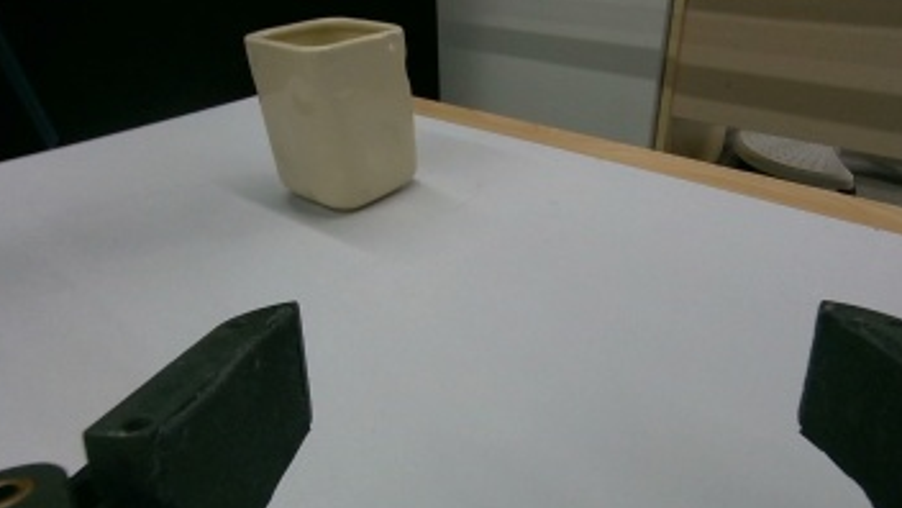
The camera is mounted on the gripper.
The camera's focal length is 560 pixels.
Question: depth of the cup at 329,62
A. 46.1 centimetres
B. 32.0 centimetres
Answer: B

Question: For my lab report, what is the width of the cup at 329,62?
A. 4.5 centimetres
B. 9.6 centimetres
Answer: B

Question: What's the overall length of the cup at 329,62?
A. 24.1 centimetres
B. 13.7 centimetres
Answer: B

